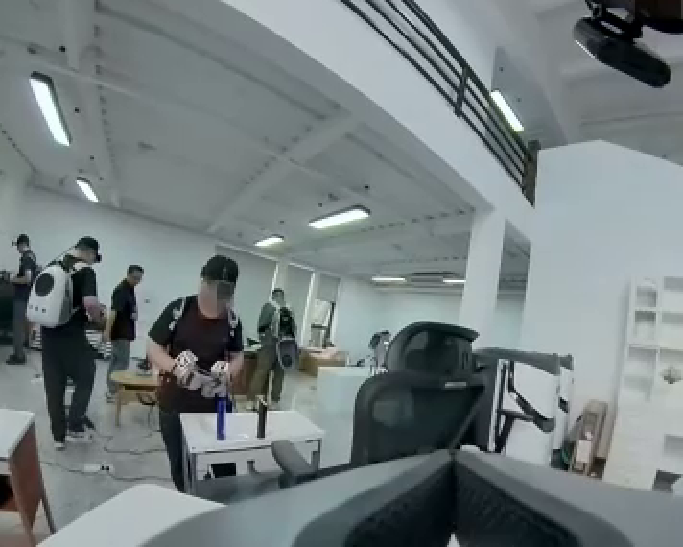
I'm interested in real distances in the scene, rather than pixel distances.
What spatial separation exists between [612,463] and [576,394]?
0.766m

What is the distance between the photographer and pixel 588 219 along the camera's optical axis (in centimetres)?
223.7

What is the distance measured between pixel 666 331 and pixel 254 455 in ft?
10.038

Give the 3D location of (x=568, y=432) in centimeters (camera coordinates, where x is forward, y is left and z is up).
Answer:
(170.3, -185.5, -137.7)

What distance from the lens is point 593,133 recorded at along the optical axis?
12.940 feet

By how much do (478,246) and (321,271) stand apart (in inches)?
151.63

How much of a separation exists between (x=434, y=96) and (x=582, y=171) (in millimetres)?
2054

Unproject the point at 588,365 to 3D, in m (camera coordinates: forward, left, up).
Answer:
(1.862, -2.163, -0.817)

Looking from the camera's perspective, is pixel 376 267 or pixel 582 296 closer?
pixel 582 296

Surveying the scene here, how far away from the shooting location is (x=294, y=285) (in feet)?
19.594

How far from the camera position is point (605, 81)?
3.077m

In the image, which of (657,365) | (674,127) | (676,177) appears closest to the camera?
(657,365)

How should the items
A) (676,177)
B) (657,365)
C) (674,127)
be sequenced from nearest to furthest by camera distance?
(657,365) → (676,177) → (674,127)

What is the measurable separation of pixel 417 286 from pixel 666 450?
452.2cm

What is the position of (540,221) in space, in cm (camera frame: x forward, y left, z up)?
(273.6, -218.2, 65.9)

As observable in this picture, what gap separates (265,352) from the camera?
3.783 meters

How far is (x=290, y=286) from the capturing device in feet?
19.491

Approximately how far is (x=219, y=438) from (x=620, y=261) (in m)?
3.313

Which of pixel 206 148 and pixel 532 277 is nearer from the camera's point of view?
pixel 532 277

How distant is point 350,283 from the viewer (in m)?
6.119

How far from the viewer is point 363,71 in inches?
59.69

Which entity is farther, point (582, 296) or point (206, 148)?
point (206, 148)

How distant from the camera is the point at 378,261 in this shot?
5.507 metres
